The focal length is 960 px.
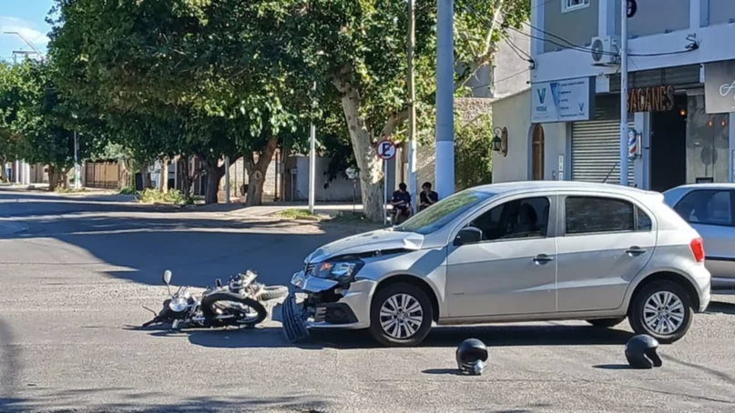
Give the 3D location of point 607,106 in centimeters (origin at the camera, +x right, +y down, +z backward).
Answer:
(653, -272, -2617)

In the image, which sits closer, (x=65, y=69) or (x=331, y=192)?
(x=65, y=69)

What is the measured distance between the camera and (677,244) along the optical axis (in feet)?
33.8

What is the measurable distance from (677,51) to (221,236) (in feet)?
41.9

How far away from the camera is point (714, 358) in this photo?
31.8 feet

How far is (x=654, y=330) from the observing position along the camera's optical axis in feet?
34.1

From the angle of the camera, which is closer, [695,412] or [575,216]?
[695,412]

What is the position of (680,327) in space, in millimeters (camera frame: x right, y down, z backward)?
(3402, 1320, -10422)

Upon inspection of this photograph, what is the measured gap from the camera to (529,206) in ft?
33.4

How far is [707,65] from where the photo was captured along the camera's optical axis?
72.0 ft

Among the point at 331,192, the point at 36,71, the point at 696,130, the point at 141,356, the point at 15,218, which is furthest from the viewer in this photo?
the point at 36,71

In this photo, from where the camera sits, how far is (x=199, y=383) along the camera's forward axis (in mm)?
8195

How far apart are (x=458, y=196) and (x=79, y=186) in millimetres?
72908

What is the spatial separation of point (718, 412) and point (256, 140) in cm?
3572

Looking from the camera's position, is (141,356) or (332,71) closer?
(141,356)

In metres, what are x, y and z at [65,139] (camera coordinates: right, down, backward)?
(-21.01, -4.65, -66.69)

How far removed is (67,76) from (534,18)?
47.6 feet

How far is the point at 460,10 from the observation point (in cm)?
2995

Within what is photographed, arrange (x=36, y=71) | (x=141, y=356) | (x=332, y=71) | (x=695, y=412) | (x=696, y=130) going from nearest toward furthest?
(x=695, y=412), (x=141, y=356), (x=696, y=130), (x=332, y=71), (x=36, y=71)

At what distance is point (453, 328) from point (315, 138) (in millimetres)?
29512

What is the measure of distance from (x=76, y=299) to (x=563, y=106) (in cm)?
1632

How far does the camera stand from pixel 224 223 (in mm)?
32938

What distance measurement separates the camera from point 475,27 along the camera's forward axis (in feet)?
101
